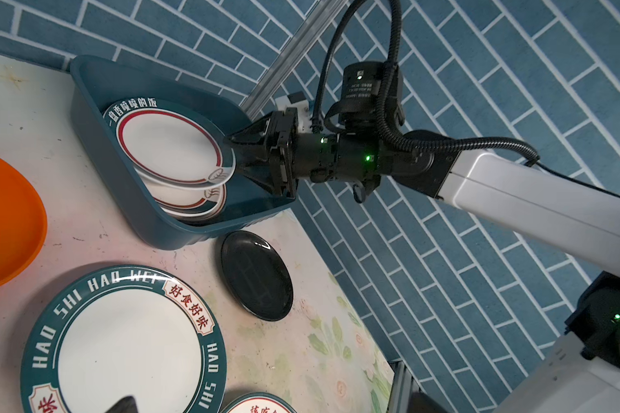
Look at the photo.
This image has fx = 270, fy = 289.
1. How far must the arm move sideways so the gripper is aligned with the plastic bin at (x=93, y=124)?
left 19.3 centimetres
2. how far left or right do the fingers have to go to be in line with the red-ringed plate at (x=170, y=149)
left 15.1 centimetres
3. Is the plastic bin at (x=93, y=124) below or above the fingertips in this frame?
above
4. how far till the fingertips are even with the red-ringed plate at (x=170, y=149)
38.0 centimetres
